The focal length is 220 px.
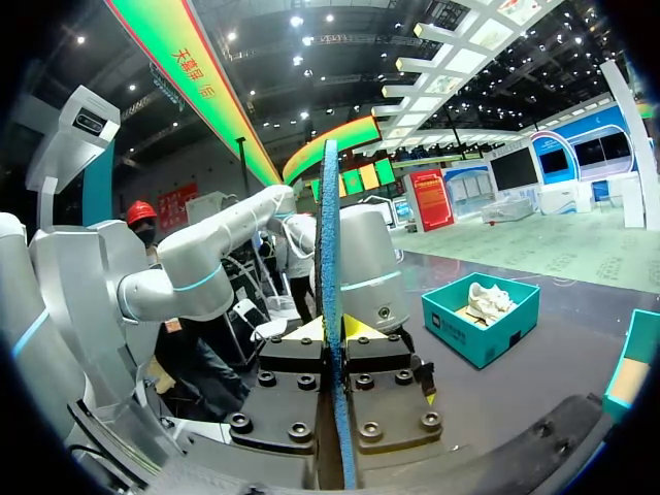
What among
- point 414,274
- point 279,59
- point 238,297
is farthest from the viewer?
point 279,59

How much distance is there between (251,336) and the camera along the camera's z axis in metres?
2.089

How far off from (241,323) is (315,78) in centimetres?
660.0

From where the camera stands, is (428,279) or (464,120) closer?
(428,279)

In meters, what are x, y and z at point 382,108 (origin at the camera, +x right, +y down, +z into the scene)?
(1.738, -4.720, 6.903)

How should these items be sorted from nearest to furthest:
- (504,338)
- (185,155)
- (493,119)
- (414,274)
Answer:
1. (504,338)
2. (414,274)
3. (185,155)
4. (493,119)

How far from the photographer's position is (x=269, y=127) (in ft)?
22.573

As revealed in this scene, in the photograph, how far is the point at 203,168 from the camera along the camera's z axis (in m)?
6.649

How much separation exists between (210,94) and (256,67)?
1.433m

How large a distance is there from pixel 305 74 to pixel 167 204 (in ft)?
20.966

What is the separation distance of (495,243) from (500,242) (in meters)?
0.126

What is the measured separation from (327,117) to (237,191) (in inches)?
164.93

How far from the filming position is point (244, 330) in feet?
6.760

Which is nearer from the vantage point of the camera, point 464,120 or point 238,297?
point 238,297

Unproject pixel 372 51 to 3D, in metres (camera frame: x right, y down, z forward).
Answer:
(1.096, -5.362, 4.516)

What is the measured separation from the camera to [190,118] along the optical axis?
495.1 centimetres

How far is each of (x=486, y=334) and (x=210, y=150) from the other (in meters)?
8.782

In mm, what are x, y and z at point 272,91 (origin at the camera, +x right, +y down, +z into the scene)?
(-1904, -4502, 5452)

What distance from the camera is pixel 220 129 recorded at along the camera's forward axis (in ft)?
18.564

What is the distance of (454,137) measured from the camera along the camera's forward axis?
319.28 inches

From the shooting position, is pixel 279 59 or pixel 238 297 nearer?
pixel 238 297

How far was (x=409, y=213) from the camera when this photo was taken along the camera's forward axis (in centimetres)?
798.0

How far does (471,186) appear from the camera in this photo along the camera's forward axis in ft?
22.690
